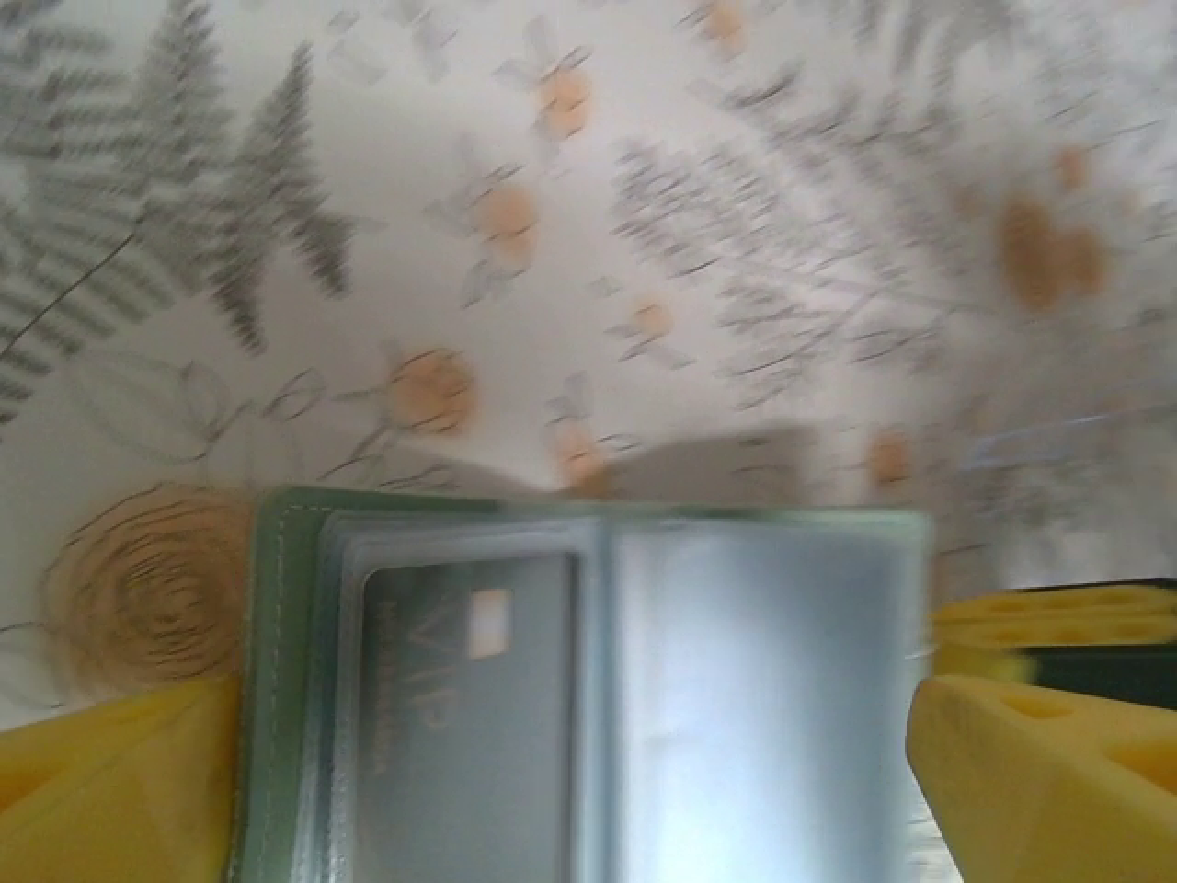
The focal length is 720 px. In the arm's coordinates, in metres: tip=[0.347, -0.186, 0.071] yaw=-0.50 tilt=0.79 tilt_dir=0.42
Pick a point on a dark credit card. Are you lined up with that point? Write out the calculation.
Dark credit card: pixel (460, 736)
Going straight down, the gripper lands at: (482, 662)
Gap right in the picture ~ -0.004 m
Gap up in the picture ~ -0.013 m
Picture right, in the arm's axes = (cos(yaw), sin(yaw)) = (cos(-0.50), sin(-0.50)) = (0.878, -0.479)
Picture up, in the arm's axes = (-sin(yaw), cos(yaw)) = (0.479, 0.878)
Move = gap right * picture right + gap up * picture up = -0.004 * (0.878, -0.479) + (-0.013) * (0.479, 0.878) = (-0.010, -0.009) m
Goal = tip + move = (0.347, -0.186) + (-0.010, -0.009) = (0.337, -0.195) m
Distance to move = sqrt((-0.010)**2 + (-0.009)**2) = 0.013 m
Lined up (within 0.02 m)? 0.013 < 0.02, so yes
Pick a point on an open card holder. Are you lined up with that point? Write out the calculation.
Open card holder: pixel (736, 699)
Going straight down, the gripper lands at: (482, 662)
Gap right in the picture ~ 0.060 m
Gap up in the picture ~ -0.014 m
Picture right, in the arm's axes = (cos(yaw), sin(yaw)) = (cos(-0.50), sin(-0.50)) = (0.878, -0.479)
Picture up, in the arm's axes = (-sin(yaw), cos(yaw)) = (0.479, 0.878)
Move = gap right * picture right + gap up * picture up = 0.060 * (0.878, -0.479) + (-0.014) * (0.479, 0.878) = (0.046, -0.041) m
Goal = tip + move = (0.347, -0.186) + (0.046, -0.041) = (0.393, -0.227) m
Distance to move = sqrt(0.046**2 + (-0.041)**2) = 0.062 m
Lined up (within 0.02 m)? 0.062 >= 0.02, so no
